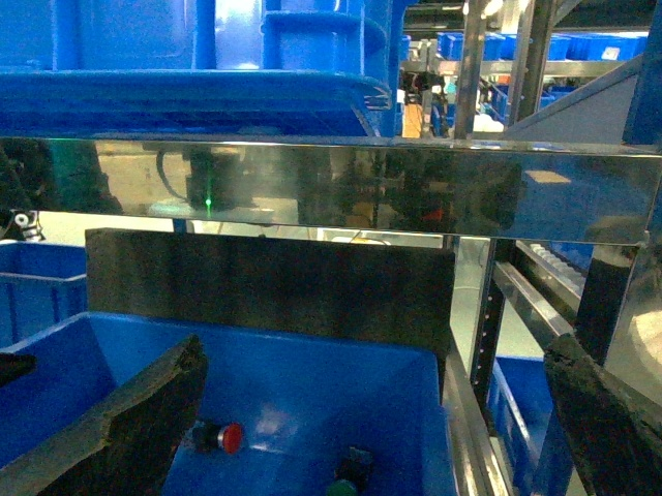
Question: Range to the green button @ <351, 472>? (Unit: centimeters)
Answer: 48.0cm

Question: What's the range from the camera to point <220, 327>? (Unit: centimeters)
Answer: 52.7cm

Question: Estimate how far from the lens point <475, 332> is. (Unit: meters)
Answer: 0.930m

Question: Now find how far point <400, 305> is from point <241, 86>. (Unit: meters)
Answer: 0.368m

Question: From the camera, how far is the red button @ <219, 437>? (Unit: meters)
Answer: 0.519m

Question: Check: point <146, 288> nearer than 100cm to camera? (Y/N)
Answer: Y

